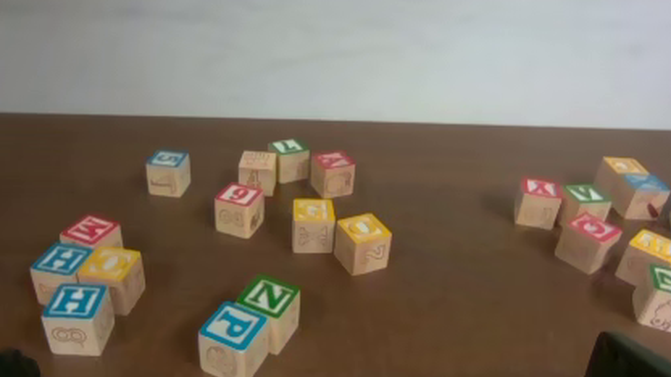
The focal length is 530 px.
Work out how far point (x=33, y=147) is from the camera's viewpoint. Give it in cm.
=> 53 cm
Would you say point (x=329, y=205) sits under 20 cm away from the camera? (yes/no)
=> No
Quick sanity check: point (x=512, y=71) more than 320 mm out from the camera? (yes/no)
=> Yes
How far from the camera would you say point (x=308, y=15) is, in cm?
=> 57 cm
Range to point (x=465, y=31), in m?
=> 0.60 m
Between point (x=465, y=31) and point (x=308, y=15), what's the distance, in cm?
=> 18 cm
